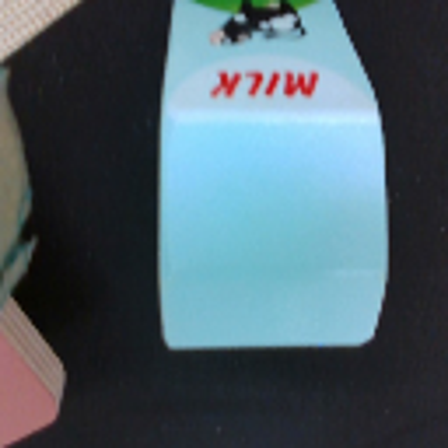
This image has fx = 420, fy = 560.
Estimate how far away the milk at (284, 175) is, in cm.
8.3
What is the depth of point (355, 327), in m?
0.09
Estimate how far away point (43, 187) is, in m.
0.16
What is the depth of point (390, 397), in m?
0.21
